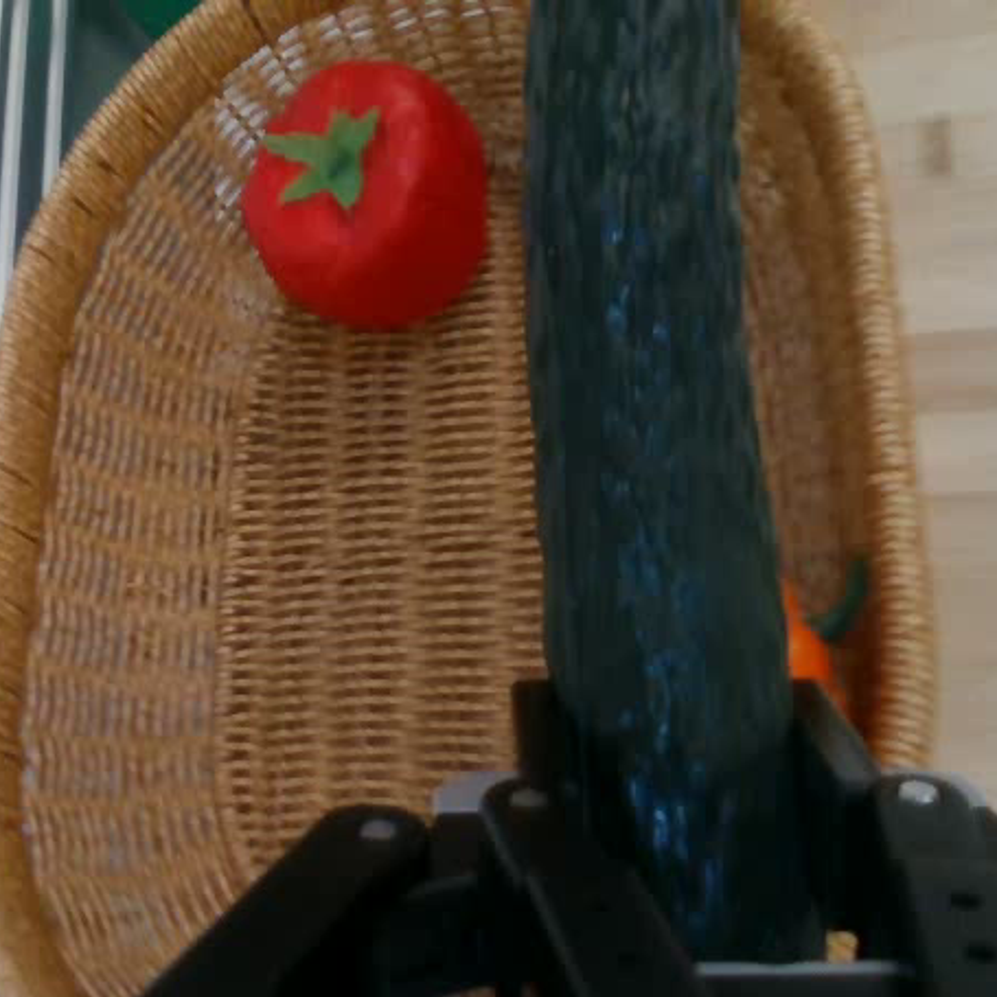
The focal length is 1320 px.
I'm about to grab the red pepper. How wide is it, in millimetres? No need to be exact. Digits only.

74

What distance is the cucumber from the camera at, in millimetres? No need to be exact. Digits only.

154

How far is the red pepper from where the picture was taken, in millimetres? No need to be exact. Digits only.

382

